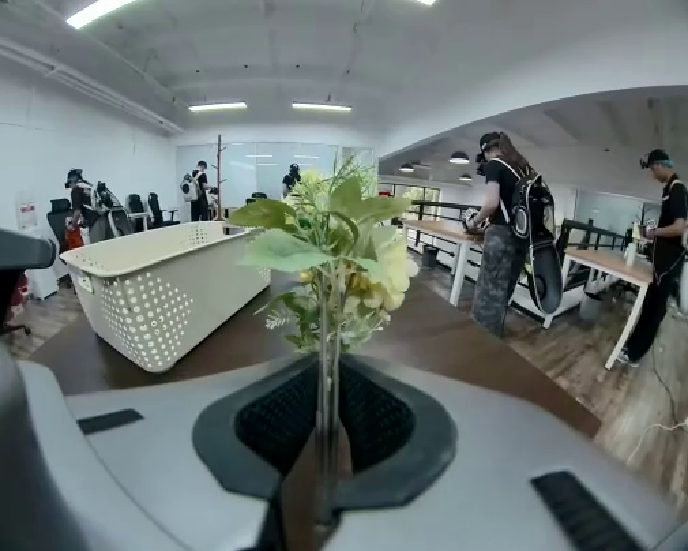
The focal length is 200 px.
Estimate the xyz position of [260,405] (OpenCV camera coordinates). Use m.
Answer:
(-0.030, 0.049, 0.067)

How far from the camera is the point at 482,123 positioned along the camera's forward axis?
2.04 m

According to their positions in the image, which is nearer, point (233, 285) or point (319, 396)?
point (319, 396)

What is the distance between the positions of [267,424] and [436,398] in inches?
2.56

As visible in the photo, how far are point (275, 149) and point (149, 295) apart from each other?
5.20 m

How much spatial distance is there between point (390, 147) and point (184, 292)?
16.996 ft

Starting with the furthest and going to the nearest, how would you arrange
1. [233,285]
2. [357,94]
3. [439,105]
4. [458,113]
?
[357,94] → [439,105] → [458,113] → [233,285]

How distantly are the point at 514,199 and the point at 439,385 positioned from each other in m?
1.50

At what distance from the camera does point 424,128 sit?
3.03 metres

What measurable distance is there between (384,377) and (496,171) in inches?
60.68

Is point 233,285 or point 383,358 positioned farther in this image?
point 233,285

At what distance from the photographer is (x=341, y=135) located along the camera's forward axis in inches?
170.84

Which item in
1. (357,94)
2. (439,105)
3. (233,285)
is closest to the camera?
(233,285)

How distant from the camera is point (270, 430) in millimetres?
71

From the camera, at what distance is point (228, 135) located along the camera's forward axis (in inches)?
152.99

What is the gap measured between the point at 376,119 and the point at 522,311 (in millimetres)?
5012

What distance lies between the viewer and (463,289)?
94.68 inches

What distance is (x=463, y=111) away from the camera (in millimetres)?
2122

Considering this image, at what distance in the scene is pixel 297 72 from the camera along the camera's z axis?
9.710 feet

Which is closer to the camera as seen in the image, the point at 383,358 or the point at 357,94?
the point at 383,358

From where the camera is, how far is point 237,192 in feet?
14.38

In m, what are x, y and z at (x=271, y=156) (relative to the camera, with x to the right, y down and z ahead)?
(-1.711, -2.819, 4.233)

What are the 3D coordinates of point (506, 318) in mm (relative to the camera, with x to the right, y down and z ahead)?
(1591, 450, 1745)
